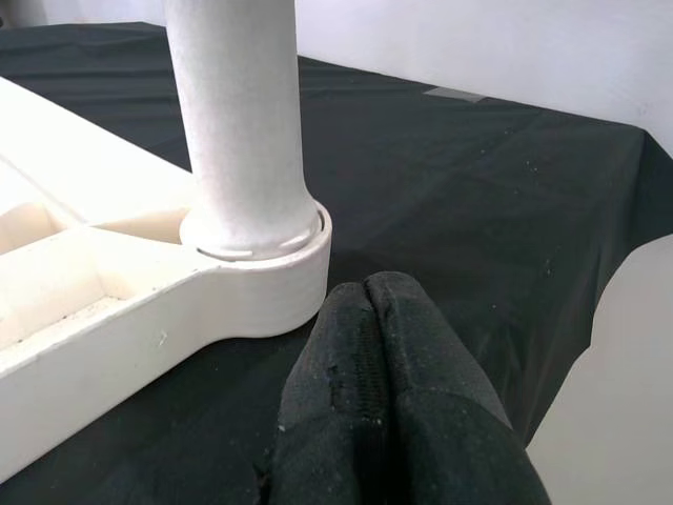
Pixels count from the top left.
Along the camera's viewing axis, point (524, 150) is 38 centimeters out.
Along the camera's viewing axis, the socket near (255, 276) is 16 centimeters out.
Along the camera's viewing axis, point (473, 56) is 49 centimeters out.
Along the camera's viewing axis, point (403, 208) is 29 centimeters out.
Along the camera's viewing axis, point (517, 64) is 47 centimeters out.
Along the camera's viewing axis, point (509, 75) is 48 centimeters out.
